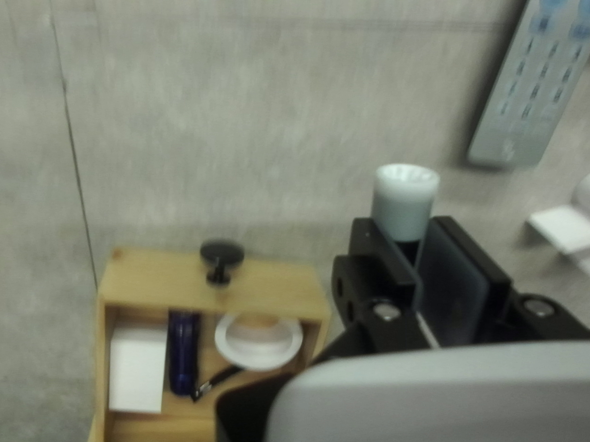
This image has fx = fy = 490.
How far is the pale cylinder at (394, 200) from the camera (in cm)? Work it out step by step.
Actual size ~ 1.8 cm
Edge pixels: (373, 195), (431, 209)
Apparent size = sqrt((431 - 373)**2 + (209 - 195)**2) = 60 px
Depth = focal length * actual size / apparent size = 490 * 1.8 / 60 = 14.7 cm
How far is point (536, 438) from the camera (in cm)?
6.8
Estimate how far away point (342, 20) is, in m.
0.284
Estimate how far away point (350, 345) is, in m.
0.113
